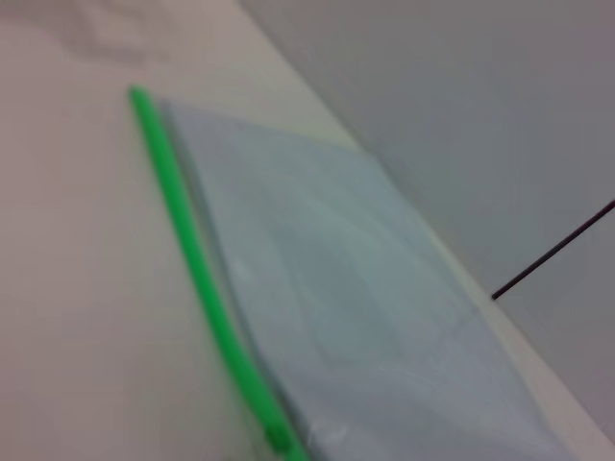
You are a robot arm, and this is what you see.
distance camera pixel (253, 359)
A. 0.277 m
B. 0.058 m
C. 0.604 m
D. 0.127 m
A
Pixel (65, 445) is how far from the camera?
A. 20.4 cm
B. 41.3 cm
A
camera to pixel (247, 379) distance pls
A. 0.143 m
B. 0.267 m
B
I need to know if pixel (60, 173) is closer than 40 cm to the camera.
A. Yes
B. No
A
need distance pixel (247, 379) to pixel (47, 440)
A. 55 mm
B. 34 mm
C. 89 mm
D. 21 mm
C
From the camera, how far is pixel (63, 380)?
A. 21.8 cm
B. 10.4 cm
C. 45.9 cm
A
